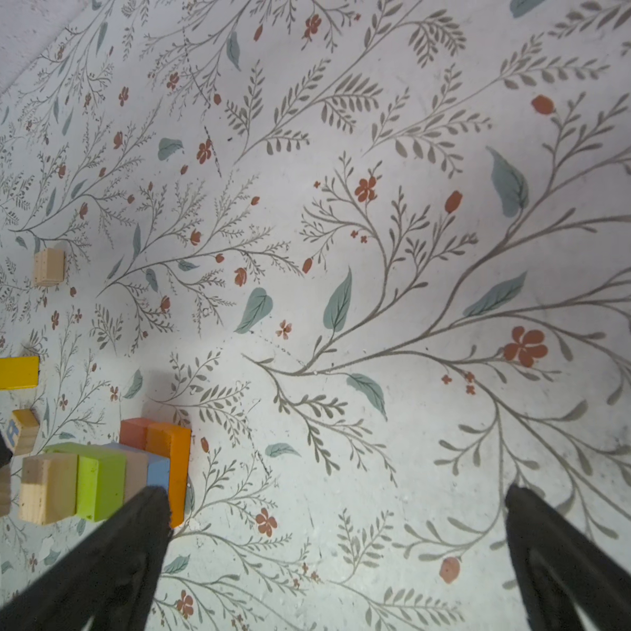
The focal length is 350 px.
If I tell a helper to swap the blue block seen at (154,474) with the plain wood cube seen at (49,476), in which direction would they carry the blue block seen at (154,474) across the image, left or right?
A) left
B) right
A
After a quarter turn to the right, which edge would the green block seen at (101,463) be closer to, the bottom or top?
A) bottom
B) top
B
Suppose the camera faces due south. Is the blue block seen at (154,474) on the east or west side of the plain wood cube seen at (49,476)?
A) east
B) west
B
Sliding the camera sideways to centre the green block seen at (101,463), which way should it move, right or left?
A) right
B) left
B
